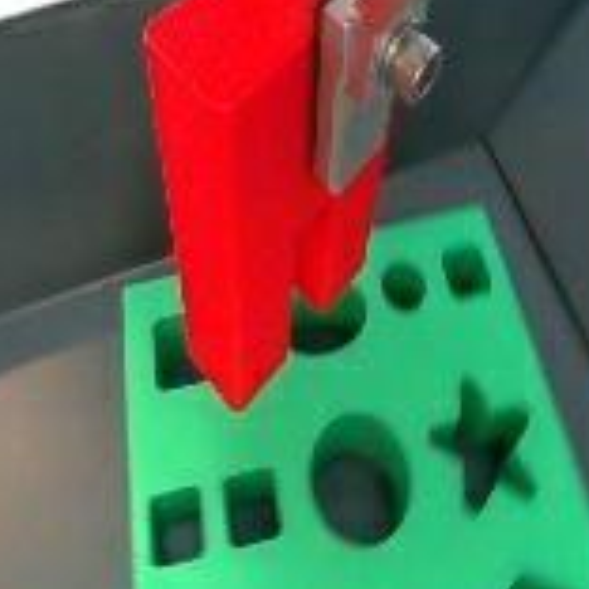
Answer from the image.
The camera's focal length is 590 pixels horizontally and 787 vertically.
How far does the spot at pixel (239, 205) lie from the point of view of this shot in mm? 131 mm
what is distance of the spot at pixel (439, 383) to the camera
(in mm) 335 mm
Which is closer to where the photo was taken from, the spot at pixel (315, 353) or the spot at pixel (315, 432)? the spot at pixel (315, 432)
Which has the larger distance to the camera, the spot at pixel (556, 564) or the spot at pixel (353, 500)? the spot at pixel (353, 500)
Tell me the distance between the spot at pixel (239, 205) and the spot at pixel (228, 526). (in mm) 212 mm
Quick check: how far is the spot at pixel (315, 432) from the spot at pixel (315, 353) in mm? 72 mm
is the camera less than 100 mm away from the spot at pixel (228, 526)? no
